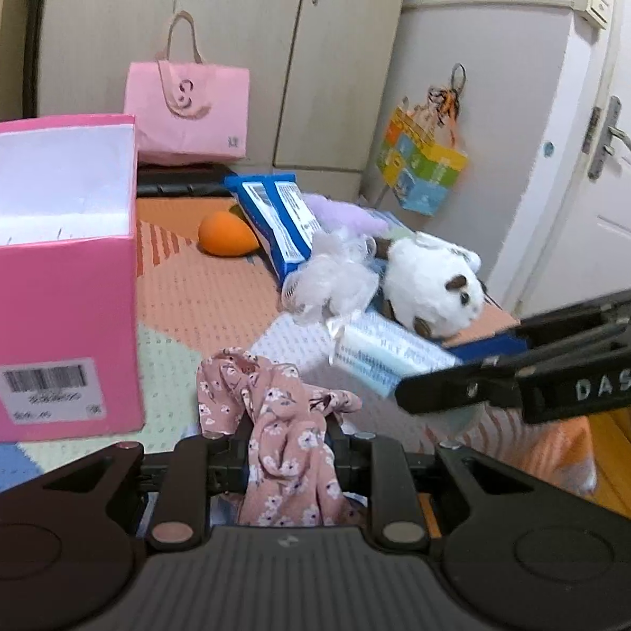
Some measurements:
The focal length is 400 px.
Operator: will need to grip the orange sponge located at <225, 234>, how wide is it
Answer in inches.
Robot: 2.0
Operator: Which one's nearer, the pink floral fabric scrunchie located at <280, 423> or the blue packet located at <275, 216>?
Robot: pink floral fabric scrunchie
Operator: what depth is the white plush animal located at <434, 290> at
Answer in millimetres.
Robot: 273
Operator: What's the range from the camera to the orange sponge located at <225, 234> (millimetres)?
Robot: 334
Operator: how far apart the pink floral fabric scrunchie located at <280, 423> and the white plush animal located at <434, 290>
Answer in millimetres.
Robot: 199
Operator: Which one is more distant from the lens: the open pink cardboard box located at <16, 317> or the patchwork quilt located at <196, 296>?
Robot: patchwork quilt
